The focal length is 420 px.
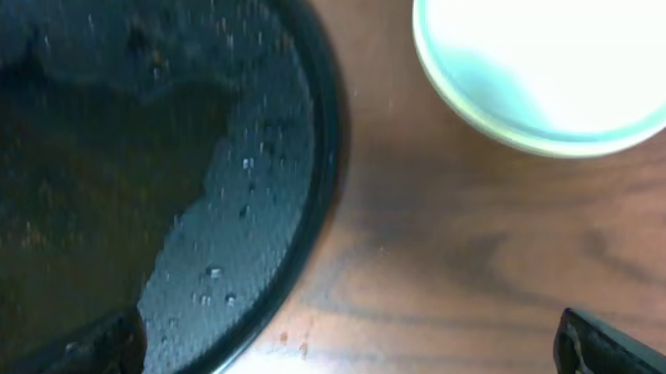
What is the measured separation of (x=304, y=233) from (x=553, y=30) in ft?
0.702

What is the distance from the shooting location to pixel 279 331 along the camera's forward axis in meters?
0.242

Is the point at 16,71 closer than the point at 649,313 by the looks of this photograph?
No

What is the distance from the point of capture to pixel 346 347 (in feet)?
0.777

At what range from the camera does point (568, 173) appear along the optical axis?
255 mm

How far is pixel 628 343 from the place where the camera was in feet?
0.240

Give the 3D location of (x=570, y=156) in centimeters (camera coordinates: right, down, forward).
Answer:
(15.0, -1.9, 25.7)

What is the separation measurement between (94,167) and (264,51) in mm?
135

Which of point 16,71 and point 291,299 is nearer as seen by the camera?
point 291,299

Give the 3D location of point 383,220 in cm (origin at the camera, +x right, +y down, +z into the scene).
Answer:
(3.1, 2.1, 25.4)

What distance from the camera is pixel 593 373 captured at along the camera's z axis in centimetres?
7.9

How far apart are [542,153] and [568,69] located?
65 millimetres

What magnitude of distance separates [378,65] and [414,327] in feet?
0.556

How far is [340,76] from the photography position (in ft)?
0.923

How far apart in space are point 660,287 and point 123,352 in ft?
0.912

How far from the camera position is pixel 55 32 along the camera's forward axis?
29.9 cm

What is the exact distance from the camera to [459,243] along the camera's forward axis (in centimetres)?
24.8

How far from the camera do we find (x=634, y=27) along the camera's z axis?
0.269 metres

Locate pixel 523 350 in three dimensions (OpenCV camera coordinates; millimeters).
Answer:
(108, 93, 231)

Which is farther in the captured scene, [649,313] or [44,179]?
[44,179]

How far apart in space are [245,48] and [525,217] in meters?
0.214
